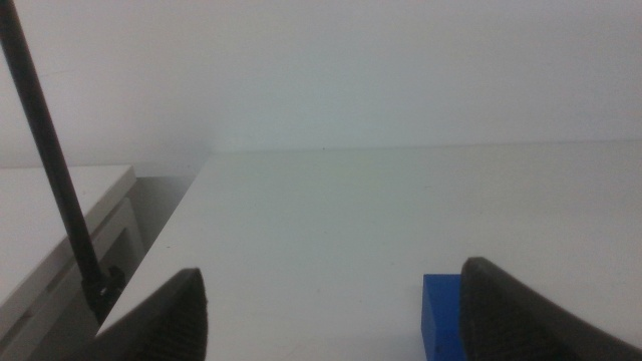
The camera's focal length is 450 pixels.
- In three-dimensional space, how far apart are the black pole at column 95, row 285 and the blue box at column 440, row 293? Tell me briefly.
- Close to 37.4 cm.
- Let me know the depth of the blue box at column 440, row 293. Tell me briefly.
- Depth: 28.4 cm.
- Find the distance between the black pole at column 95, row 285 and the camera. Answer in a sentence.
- It's 48.2 cm away.
